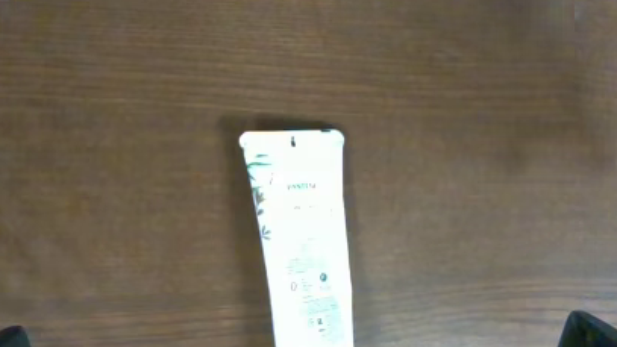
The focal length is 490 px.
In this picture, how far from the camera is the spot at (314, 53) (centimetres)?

Roughly 36.6 centimetres from the viewpoint.

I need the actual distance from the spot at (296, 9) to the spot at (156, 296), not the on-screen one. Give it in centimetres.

23.0 centimetres or so.

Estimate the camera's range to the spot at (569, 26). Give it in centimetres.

That's 40.5 centimetres.

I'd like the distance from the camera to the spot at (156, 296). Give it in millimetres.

339 millimetres.

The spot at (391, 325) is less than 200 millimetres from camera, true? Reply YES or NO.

NO

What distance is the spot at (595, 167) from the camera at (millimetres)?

Close to 405 millimetres.

